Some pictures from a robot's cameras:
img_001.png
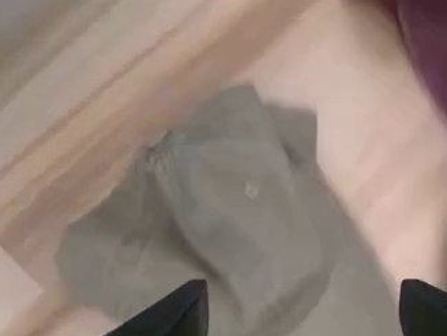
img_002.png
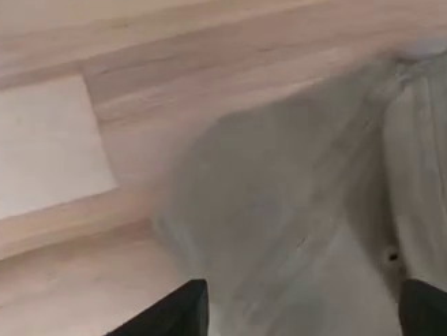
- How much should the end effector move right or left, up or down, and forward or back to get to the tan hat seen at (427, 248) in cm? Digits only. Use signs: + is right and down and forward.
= 3.8, -0.4, 2.6
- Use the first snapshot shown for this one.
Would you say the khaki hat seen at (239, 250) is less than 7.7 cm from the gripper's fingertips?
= no
